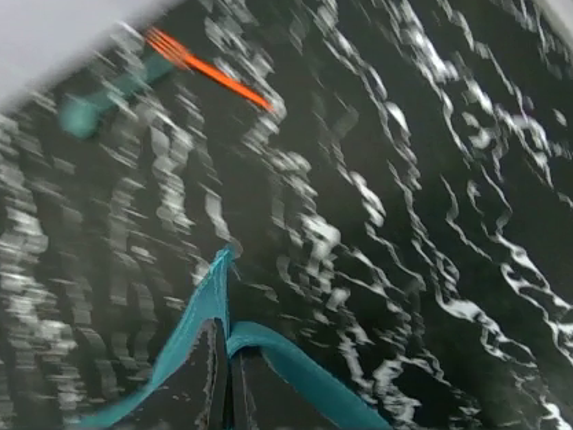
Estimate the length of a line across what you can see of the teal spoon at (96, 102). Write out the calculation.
Real size ≈ 14.7 cm
Endpoints: (63, 130), (157, 53)
Size in the image = √((157 - 63)² + (130 - 53)²) = 122 px
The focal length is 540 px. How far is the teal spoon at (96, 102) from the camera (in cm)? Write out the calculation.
Distance from the camera = focal length · real size / size in the image = 540 · 14.7 / 122 = 65.1 cm
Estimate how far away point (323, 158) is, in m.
0.520
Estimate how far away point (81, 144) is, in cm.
64.0
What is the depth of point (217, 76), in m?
0.586
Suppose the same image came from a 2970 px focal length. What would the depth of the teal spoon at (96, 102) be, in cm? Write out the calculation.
Distance from the camera = focal length · real size / size in the image = 2970 · 14.7 / 122 = 357.9 cm
